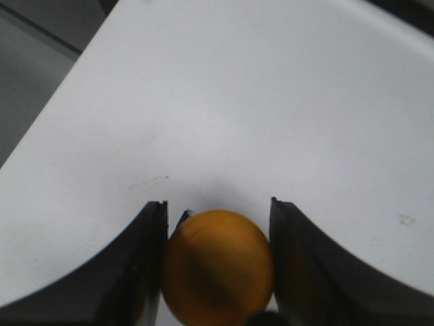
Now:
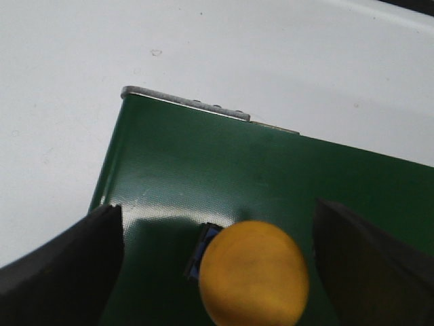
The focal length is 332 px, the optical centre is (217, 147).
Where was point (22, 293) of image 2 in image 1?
on the gripper
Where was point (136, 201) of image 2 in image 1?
out of view
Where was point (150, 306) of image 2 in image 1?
out of view
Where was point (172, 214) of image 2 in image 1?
out of view
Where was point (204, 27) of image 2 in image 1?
out of view
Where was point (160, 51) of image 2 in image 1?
[418, 219]
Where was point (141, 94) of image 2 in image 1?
out of view
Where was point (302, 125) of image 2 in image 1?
out of view
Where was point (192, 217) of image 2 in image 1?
out of view
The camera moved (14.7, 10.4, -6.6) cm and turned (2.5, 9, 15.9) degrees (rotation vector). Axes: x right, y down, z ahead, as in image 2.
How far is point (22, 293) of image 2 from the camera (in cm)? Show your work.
In image 1: it moves with the camera, so can't triangulate
Depth by eye ≈ 6.3 cm
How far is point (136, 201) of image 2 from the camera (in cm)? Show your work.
In image 1: out of view, so can't triangulate
Depth by eye ≈ 18.7 cm
